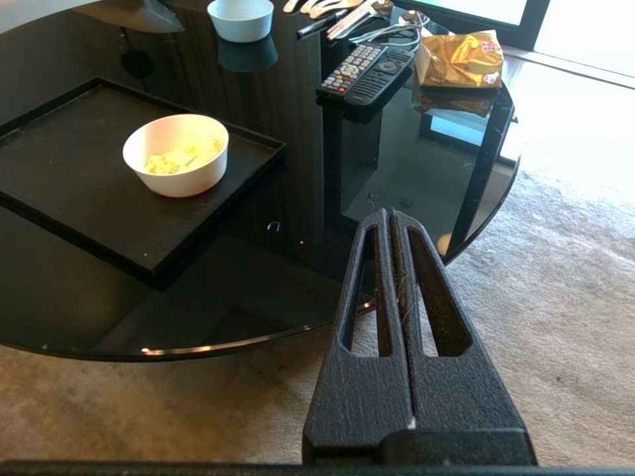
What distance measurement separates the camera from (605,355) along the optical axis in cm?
82.3

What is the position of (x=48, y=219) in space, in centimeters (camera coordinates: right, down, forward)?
(-30.2, -2.1, 51.1)

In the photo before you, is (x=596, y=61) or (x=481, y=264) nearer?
(x=481, y=264)

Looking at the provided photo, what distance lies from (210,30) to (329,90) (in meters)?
0.334

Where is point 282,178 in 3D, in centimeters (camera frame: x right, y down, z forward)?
(-4.3, -7.5, 55.2)

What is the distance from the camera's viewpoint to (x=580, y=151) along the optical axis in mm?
1269

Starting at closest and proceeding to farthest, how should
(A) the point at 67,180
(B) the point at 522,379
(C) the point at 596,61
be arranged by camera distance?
(A) the point at 67,180
(B) the point at 522,379
(C) the point at 596,61

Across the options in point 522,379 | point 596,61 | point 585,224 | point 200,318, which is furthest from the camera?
point 596,61

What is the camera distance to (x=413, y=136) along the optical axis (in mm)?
607

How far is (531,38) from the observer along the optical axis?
5.470 feet

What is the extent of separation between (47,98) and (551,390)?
994 millimetres

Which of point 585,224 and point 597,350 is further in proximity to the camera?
point 585,224

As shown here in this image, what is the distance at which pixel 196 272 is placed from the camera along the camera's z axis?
0.455m

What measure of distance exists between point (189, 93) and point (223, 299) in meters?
0.405

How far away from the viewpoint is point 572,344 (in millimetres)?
843

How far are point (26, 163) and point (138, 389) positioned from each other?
45.4 cm

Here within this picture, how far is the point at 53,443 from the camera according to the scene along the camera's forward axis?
0.771m

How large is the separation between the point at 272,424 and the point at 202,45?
699mm

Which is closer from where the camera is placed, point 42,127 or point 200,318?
point 200,318

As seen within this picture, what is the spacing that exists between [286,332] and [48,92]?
57.7cm

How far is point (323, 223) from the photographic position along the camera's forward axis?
0.497m

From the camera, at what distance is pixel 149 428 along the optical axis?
777 millimetres

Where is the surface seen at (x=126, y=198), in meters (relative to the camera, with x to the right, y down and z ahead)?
(-0.223, -0.047, 0.527)
